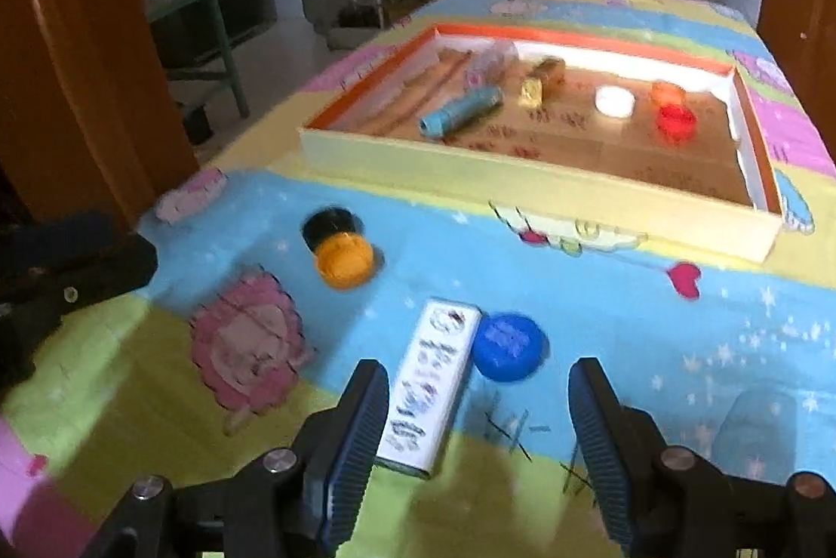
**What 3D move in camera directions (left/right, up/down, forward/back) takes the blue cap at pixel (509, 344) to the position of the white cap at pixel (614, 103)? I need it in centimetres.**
9.1 cm to the right, 15.2 cm up, 14.7 cm forward.

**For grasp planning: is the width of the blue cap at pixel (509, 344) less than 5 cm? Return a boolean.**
True

